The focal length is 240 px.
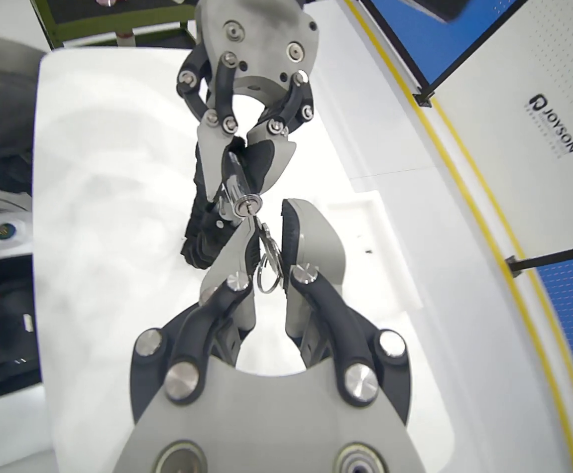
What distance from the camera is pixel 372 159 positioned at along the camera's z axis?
1.538m

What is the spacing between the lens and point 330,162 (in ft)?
1.821

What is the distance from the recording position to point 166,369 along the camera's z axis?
2.64 inches

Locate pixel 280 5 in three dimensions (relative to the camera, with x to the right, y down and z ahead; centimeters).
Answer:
(-0.4, -13.7, 12.5)

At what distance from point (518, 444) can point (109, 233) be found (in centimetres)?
221.7

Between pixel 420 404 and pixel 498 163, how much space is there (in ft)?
7.072

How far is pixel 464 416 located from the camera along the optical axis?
3.993ft

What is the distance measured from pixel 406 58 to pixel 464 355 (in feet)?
7.678

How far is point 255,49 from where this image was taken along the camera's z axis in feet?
0.418

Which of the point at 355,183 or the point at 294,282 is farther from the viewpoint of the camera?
the point at 355,183

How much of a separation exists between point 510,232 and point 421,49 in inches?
66.35

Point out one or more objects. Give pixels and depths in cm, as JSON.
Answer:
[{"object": "keyhole", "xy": [247, 206], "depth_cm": 15.0}]

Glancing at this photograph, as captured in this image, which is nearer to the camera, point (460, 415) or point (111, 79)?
point (111, 79)

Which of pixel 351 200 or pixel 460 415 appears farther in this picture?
pixel 460 415

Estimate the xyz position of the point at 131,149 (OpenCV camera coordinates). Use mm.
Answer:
(-284, -160, 411)

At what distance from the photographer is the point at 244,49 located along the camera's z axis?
125mm

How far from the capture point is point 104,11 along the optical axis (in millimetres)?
689

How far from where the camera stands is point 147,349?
70 mm
